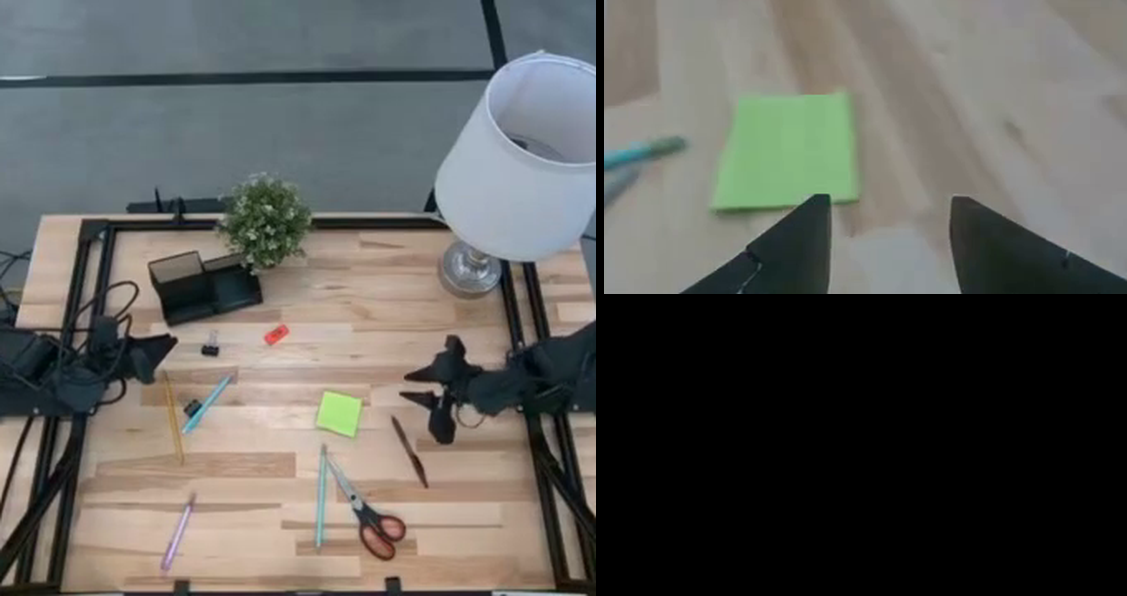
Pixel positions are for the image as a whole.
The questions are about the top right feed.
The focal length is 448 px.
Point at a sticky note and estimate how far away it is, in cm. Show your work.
Location: (790, 152)
Edges: (722, 156), (856, 146)
Span in pixels = √((856 − 722)² + (156 − 146)²) = 134 px
True span ≈ 7.5 cm
Distance from the camera = focal length × true span ÷ span in pixels = 448 × 7.5 ÷ 134 = 25.1 cm
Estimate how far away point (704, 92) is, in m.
0.29
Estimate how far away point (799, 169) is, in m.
0.24
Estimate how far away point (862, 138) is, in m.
0.25
